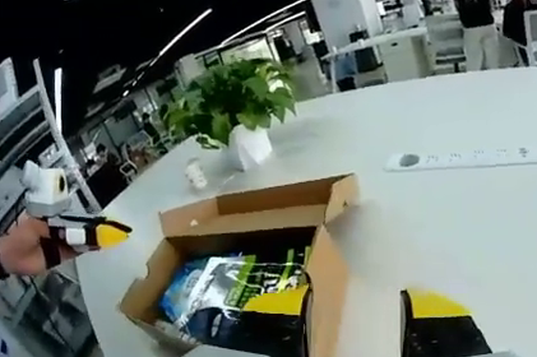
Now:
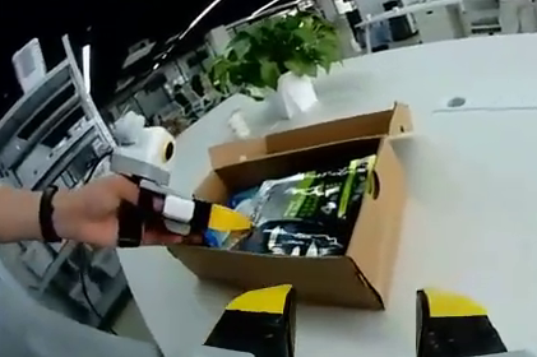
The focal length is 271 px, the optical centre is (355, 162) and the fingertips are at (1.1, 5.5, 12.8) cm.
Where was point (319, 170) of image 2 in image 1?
[259, 255]
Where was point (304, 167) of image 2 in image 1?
[247, 247]
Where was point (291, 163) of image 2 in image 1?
[236, 239]
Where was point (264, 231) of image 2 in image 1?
[208, 316]
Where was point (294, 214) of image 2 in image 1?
[233, 303]
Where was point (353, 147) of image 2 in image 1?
[291, 234]
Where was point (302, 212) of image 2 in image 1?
[242, 301]
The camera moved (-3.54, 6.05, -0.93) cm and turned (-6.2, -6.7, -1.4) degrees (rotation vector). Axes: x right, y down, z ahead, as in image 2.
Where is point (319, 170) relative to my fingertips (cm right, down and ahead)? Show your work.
Same point in image 1: (259, 255)
Lens distortion: too large to triangulate
Estimated depth ≈ 31.3 cm
Right of the camera = (x − centre x) × depth / focal length = (319 − 355) × 31.3 / 271 = -4.2 cm
Down from the camera = (y − centre y) × depth / focal length = (170 − 162) × 31.3 / 271 = 0.9 cm
From the fingertips = (right, down, depth) − fingertips = (-4.2, 0.9, 31.3) − (1.1, 5.5, 12.8) = (-5.3, -4.6, 18.5) cm
Is that point where the fingertips would close? no
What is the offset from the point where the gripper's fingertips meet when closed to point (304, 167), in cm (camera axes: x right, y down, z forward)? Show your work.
Same point in image 1: (247, 247)
Lens distortion: too large to triangulate
Estimated depth ≈ 34.1 cm
Right of the camera = (x − centre x) × depth / focal length = (304 − 355) × 34.1 / 271 = -6.4 cm
Down from the camera = (y − centre y) × depth / focal length = (167 − 162) × 34.1 / 271 = 0.6 cm
From the fingertips = (right, down, depth) − fingertips = (-6.4, 0.6, 34.1) − (1.1, 5.5, 12.8) = (-7.5, -4.9, 21.3) cm
Is that point where the fingertips would close? no
